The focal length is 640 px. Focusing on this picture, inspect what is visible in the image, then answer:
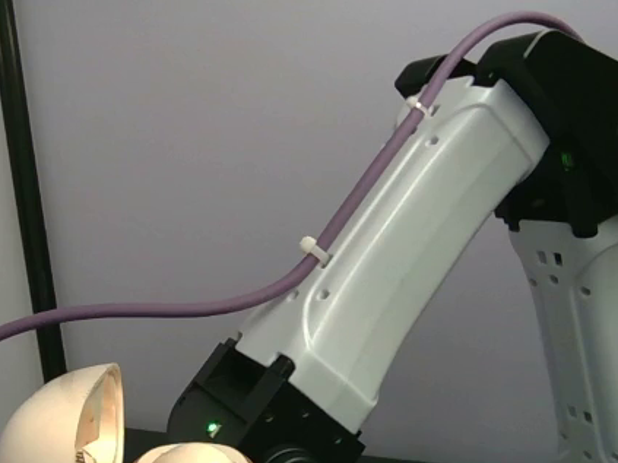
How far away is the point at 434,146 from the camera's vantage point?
0.320 meters

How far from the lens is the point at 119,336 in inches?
36.46

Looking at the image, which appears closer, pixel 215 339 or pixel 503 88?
pixel 503 88

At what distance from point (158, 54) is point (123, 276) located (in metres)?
0.321

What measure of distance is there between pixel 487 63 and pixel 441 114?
3.1cm

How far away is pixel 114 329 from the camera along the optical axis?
92.7cm

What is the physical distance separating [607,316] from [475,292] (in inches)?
15.07

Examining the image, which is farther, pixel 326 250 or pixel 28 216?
pixel 28 216

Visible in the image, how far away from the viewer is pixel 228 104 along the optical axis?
0.816 meters

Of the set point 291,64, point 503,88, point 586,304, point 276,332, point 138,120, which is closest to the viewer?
point 276,332

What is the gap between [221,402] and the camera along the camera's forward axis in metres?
0.287

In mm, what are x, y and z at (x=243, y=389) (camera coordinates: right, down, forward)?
(-31, 72, 290)

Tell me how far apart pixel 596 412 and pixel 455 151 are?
0.662 feet

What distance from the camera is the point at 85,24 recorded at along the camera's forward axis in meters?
0.854

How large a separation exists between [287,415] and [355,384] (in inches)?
1.50

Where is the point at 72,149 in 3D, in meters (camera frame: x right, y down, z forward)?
(-0.349, -0.122, 0.896)

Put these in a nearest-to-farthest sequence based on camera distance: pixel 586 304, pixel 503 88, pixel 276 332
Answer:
1. pixel 276 332
2. pixel 503 88
3. pixel 586 304

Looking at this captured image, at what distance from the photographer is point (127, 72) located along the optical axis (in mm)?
849

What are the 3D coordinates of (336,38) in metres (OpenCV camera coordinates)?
(0.029, -0.226, 0.766)

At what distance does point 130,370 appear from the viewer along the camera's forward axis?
3.046ft

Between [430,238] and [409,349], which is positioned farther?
[409,349]

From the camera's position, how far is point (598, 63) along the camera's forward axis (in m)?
0.337

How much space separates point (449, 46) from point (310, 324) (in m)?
0.531
